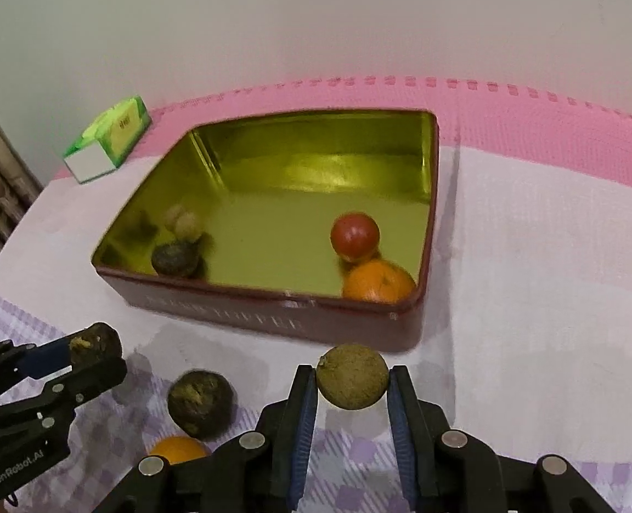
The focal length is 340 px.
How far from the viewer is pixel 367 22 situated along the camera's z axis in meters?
0.34

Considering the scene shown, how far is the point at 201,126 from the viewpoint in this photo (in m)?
0.31

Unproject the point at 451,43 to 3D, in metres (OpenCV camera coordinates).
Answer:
(0.154, -0.264, 0.327)

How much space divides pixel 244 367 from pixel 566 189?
11.15 inches

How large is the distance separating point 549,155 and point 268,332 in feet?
0.95

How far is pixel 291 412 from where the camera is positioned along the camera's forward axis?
89mm

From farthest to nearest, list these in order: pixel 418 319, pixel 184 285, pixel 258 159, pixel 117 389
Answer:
1. pixel 258 159
2. pixel 117 389
3. pixel 184 285
4. pixel 418 319

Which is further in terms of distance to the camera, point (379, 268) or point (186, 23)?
point (186, 23)

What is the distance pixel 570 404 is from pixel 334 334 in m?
0.14

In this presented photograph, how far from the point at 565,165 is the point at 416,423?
28.8cm

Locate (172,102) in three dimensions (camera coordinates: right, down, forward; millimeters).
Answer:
(-257, -276, 518)

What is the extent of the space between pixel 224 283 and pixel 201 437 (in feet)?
0.36

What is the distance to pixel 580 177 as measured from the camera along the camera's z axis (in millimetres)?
228

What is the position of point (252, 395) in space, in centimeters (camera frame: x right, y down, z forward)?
(-3.8, 7.9, 18.1)

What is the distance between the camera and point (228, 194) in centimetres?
30.2

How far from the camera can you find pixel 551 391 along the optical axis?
0.458ft

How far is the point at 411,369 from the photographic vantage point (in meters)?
0.17

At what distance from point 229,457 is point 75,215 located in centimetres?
45.5

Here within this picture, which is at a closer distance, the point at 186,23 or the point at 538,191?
the point at 538,191

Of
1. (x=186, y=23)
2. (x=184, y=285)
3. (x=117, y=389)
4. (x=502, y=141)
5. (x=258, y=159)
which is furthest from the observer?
(x=186, y=23)

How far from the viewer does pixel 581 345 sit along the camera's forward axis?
5.85 inches

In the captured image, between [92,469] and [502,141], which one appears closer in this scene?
[92,469]

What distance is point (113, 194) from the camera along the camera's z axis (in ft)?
1.23
